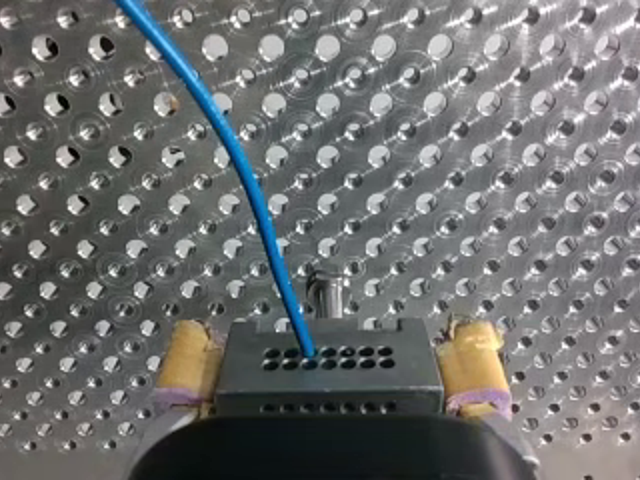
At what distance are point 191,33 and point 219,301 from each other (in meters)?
0.112

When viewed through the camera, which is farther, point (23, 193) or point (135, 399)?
point (135, 399)

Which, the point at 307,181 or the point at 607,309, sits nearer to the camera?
the point at 307,181

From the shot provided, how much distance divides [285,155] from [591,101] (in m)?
0.118

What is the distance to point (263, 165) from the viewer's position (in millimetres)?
238

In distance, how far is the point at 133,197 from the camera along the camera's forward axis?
244mm

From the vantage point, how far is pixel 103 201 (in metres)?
0.245

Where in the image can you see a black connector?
[325, 365]

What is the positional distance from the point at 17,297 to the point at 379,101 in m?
0.177

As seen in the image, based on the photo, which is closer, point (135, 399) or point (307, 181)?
point (307, 181)

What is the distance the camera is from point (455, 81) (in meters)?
0.226

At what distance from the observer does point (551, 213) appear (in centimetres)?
25.0

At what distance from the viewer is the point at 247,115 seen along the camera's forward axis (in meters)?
0.229

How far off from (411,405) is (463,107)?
0.156 meters

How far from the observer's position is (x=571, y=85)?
22.7 centimetres

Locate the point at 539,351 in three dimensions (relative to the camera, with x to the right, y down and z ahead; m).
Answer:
(0.103, 0.052, 0.281)

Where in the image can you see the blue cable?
(245,181)

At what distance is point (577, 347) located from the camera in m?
0.280

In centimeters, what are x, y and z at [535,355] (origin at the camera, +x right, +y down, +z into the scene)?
(10.1, 5.4, 28.2)
